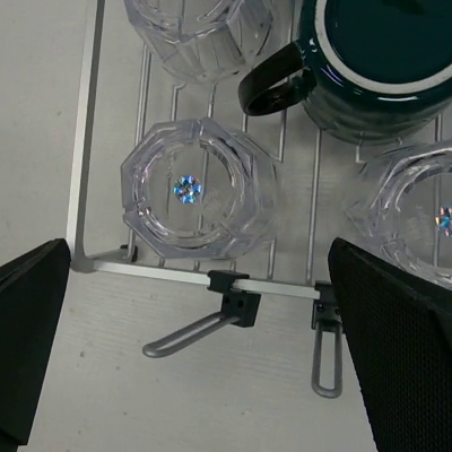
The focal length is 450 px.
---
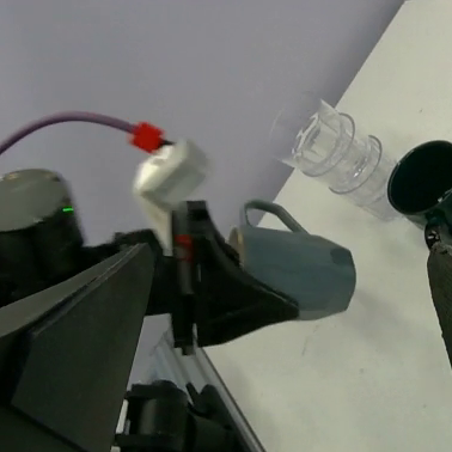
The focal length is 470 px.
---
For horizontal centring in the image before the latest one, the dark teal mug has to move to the left.
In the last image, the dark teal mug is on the right.
